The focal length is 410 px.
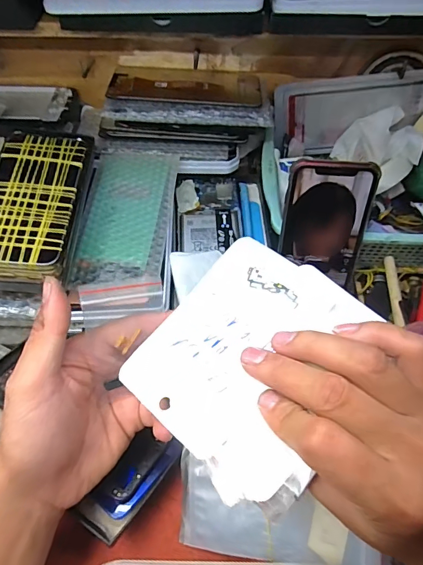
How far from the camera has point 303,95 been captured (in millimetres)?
460

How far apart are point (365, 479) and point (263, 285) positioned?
0.379 ft

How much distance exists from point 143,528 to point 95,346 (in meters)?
0.16

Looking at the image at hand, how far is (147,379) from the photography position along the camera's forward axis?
23.8 centimetres

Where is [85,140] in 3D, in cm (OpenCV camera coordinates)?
(-12.2, -13.8, 39.4)

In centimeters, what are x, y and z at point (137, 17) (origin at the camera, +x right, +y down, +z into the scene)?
(-6.1, -22.1, 34.0)

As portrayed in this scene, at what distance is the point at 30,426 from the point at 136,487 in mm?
117

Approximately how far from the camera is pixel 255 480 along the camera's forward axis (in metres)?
0.21

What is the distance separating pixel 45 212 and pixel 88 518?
23.9 cm

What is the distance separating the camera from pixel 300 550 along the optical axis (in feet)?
0.91

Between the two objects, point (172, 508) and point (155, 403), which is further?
point (172, 508)

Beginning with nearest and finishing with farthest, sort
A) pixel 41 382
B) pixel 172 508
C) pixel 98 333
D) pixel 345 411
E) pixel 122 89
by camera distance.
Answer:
1. pixel 345 411
2. pixel 41 382
3. pixel 98 333
4. pixel 172 508
5. pixel 122 89

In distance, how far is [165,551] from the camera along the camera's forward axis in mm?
310

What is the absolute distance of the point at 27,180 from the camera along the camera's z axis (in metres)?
0.36

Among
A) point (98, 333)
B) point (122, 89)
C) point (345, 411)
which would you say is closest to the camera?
point (345, 411)

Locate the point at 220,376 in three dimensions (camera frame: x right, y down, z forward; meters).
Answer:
(0.005, 0.054, 0.234)

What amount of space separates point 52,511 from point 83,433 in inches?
1.88

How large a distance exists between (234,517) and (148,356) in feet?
0.48

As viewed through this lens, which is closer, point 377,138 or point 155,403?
point 155,403

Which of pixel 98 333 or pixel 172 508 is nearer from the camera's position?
pixel 98 333

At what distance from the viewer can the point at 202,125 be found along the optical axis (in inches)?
16.11

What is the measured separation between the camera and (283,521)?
0.930 ft

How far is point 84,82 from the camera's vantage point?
1.542 ft
